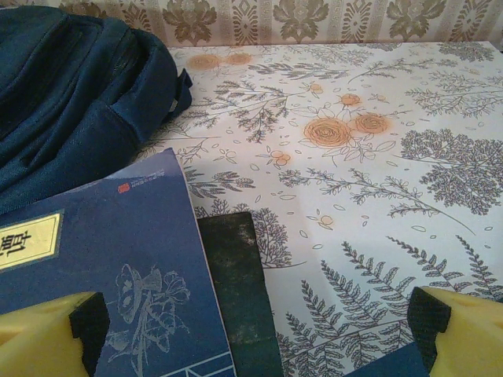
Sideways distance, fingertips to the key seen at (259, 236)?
This image doesn't seem to have a key in it.
Point to the dark flat strip, then give the depth in centimeters.
(236, 290), 15.7 cm
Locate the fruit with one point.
I can't see the fruit here.
